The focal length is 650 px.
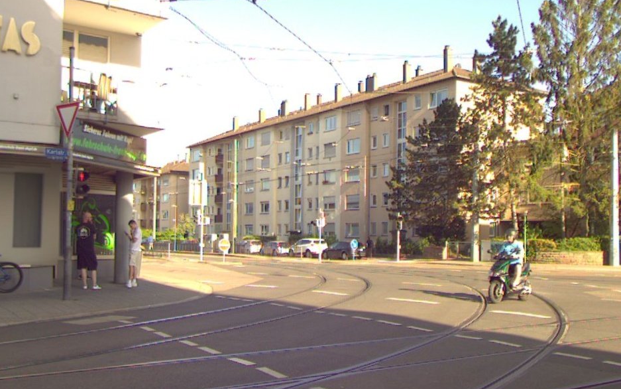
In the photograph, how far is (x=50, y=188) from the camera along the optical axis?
16034mm

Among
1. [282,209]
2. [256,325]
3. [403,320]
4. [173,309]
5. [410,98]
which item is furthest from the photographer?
[282,209]

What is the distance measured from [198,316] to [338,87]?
221 feet

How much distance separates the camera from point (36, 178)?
1544cm

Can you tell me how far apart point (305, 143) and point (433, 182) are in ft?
75.5

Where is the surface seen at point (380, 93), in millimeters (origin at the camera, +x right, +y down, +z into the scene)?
(6677, -9337, 64762)

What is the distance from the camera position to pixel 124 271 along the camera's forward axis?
726 inches

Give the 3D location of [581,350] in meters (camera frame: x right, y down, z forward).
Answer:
(3.20, 1.79, 8.01)

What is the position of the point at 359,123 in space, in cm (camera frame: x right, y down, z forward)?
(476, -679, 6652)

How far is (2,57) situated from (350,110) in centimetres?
5569

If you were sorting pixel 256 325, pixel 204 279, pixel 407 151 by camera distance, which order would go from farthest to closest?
pixel 407 151 > pixel 204 279 > pixel 256 325

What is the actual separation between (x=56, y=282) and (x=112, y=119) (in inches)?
163

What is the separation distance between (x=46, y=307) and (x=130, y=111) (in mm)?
6099

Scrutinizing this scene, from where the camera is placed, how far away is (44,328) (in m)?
8.83

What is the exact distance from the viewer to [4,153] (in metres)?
14.8

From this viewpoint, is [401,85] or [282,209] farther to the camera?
[282,209]

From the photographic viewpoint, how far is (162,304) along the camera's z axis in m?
12.3

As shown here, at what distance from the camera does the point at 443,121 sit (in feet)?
173

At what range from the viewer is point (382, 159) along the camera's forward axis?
6474 cm

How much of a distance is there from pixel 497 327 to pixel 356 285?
788 cm

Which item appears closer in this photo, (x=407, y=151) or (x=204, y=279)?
(x=204, y=279)

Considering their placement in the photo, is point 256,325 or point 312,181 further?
point 312,181

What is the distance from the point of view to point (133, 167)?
64.1ft
